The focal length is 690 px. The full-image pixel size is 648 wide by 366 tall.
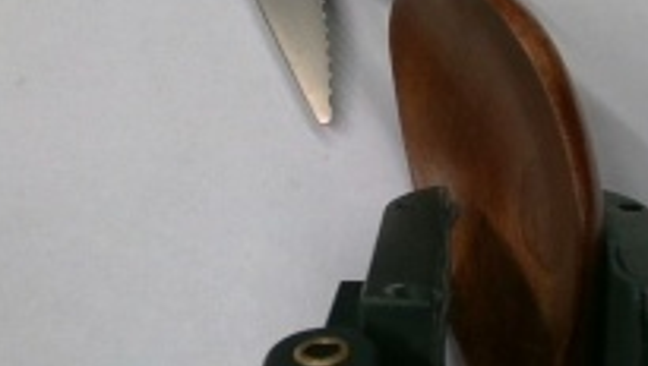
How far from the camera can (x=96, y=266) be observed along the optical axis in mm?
126

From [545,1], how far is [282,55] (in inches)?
2.00

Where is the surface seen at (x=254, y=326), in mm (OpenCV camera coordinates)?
(-11, 23, 115)

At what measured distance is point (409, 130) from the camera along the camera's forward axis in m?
0.10

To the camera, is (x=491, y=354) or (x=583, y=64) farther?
(x=583, y=64)

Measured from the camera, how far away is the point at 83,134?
5.42 inches

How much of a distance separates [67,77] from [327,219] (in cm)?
6.2

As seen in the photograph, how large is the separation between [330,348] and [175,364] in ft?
0.19

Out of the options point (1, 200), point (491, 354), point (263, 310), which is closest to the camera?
point (491, 354)

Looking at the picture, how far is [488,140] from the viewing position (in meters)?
0.08

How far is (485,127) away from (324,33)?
51 mm

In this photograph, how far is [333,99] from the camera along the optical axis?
0.419 feet

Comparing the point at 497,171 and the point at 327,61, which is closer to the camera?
the point at 497,171

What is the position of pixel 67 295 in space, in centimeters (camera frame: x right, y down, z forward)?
(-4.3, 1.9, 12.5)

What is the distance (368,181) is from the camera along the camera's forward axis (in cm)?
12.0

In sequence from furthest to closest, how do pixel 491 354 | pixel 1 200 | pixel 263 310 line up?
pixel 1 200, pixel 263 310, pixel 491 354

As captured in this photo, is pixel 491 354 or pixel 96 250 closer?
pixel 491 354

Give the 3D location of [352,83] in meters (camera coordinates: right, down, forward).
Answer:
(0.006, -0.018, 0.128)

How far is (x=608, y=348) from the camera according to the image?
0.07 metres

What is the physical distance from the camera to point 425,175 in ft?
0.31

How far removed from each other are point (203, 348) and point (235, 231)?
2.0 centimetres

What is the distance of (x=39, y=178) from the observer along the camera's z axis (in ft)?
0.45
